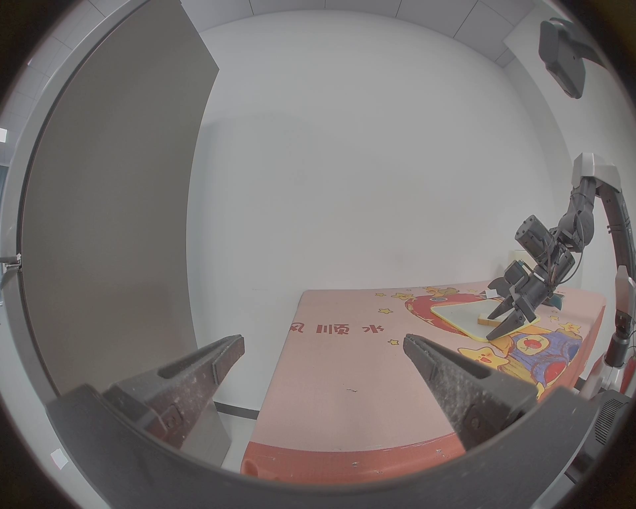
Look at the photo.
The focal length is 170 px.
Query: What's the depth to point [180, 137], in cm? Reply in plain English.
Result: The range from the camera to point [180, 137] is 37.2 centimeters.
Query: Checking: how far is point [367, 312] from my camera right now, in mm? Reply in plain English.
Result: From the viewpoint of this photo, point [367, 312] is 414 millimeters away.
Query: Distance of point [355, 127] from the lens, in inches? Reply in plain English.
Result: The z-distance from the camera to point [355, 127] is 25.0 inches.
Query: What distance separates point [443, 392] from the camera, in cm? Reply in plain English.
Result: From the viewpoint of this photo, point [443, 392] is 5.3 centimeters away.
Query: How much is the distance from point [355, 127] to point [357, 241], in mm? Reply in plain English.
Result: Point [355, 127] and point [357, 241] are 495 millimeters apart.
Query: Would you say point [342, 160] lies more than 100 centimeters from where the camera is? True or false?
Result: false
